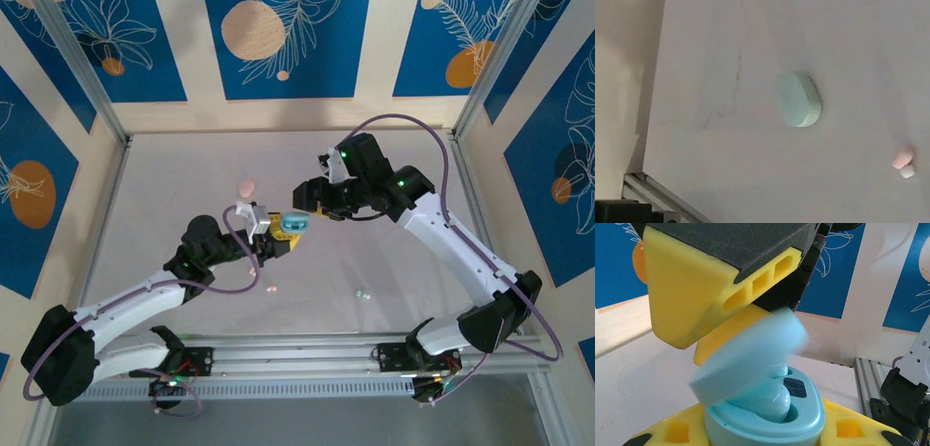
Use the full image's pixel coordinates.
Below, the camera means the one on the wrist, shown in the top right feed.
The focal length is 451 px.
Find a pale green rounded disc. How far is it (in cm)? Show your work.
Location: (800, 98)
Edge pixels: (790, 73), (807, 126)
Span in the image = √((807 - 790)² + (126 - 73)²) = 56 px
Actual span ≈ 5.7 cm
Depth = focal length · actual span / span in the image = 451 · 5.7 / 56 = 45.9 cm
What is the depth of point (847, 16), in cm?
43.1
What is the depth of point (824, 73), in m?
0.454
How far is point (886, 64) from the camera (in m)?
0.402
